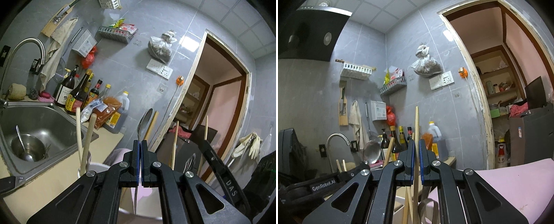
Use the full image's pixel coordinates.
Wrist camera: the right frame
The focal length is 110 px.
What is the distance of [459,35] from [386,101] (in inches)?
68.96

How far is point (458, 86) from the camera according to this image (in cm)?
60.3

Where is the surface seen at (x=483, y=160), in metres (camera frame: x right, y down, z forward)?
(0.409, 0.270, 0.494)

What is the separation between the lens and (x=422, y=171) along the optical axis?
0.073 m

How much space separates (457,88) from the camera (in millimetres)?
606

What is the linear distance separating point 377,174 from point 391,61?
1.147 meters

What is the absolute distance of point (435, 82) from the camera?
0.693 meters

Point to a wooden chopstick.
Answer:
[416,124]

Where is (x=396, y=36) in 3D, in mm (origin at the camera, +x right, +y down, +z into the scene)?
(-212, -927, 990)

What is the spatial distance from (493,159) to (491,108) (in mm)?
1250

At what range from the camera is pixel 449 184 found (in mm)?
54

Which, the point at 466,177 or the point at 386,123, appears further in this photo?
the point at 386,123

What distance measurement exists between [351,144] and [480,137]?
829 mm

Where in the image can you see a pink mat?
(511, 186)

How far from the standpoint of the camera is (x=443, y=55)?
0.654 meters

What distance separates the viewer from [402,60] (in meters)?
0.913

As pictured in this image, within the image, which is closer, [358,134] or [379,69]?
[358,134]

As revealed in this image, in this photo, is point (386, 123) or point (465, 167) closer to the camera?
point (465, 167)

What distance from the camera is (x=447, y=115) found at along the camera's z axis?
0.650 metres
